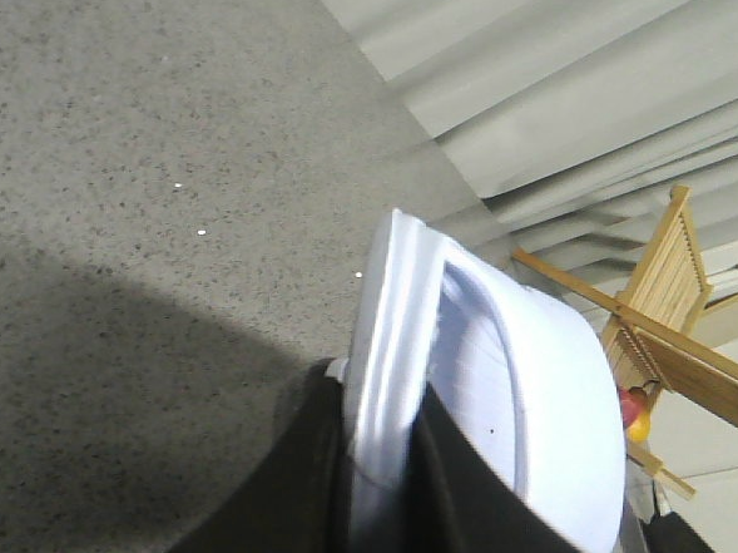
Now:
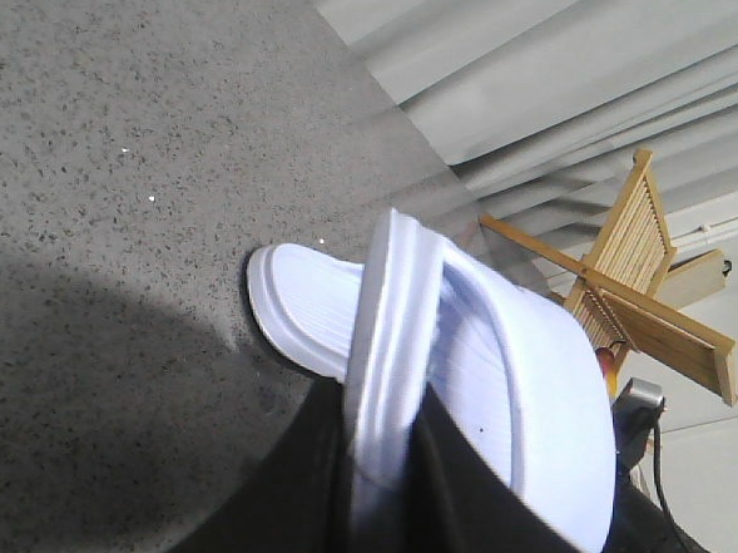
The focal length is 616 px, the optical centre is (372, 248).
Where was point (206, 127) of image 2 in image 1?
[253, 162]
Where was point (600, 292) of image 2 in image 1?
[635, 330]
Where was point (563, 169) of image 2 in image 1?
[598, 204]
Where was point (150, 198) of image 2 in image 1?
[200, 232]
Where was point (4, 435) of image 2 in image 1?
[60, 465]
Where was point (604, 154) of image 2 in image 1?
[640, 190]
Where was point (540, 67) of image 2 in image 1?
[577, 103]
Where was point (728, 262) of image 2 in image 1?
out of view
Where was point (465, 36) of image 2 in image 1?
[502, 73]
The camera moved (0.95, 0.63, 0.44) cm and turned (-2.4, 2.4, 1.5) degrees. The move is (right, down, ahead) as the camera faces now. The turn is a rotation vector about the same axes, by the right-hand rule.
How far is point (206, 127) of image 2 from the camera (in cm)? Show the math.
In image 1: (253, 162)
Lens distortion: small
Corrected for the turn = (253, 162) rotated by (2.4, -2.4, -1.5) degrees = (223, 138)
Parallax in x = 223 - 206 = 17 px
Pixels from centre = 223 - 372 = -149 px
Depth = (focal length × move right - pixels from centre × move ahead) / parallax = (616 × 0.95 - (-149) × 0.44) / 17 = (585.2 - (-65.56)) / 17 = 650.76 / 17 = 38.3 cm
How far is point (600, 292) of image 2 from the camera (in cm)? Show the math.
In image 1: (635, 330)
Lens distortion: small
Corrected for the turn = (635, 330) rotated by (2.4, -2.4, -1.5) degrees = (606, 296)
Parallax in x = 606 - 600 = 6 px, too small to triangulate
Depth by eye ≈ 91.4 cm
